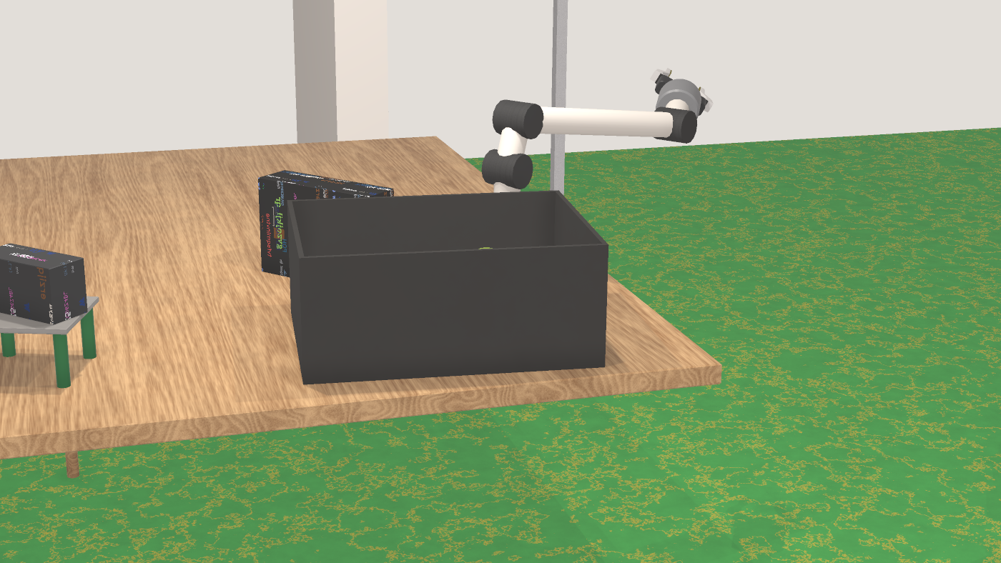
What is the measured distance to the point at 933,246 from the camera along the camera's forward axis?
5554 millimetres

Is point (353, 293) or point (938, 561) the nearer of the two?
point (353, 293)

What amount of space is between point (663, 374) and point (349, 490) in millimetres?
1643

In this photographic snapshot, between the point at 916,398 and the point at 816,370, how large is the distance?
0.308m

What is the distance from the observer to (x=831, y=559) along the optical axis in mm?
3233

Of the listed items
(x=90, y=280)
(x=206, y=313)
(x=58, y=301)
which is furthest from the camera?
(x=90, y=280)

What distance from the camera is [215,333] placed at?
2164mm

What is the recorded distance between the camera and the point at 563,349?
2.026 metres

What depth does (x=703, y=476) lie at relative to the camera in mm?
3632

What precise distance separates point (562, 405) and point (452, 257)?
2.136m

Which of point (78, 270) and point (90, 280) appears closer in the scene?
point (78, 270)

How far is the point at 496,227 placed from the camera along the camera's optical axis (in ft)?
7.442

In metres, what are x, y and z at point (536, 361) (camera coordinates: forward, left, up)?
(2.024, -0.048, -0.105)

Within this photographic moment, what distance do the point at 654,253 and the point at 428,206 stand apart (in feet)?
10.705

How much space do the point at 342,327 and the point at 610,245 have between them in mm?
3633

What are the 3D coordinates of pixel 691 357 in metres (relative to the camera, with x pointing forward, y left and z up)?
(2.084, -0.260, -0.103)

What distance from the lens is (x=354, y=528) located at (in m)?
3.356

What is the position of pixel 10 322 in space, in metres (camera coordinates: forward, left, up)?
(1.949, 0.623, -0.052)

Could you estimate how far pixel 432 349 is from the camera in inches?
78.44

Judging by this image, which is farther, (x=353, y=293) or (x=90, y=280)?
(x=90, y=280)

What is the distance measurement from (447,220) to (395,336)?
1.058 feet

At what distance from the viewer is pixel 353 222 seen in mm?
2227

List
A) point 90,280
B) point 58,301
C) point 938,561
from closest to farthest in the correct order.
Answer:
1. point 58,301
2. point 90,280
3. point 938,561
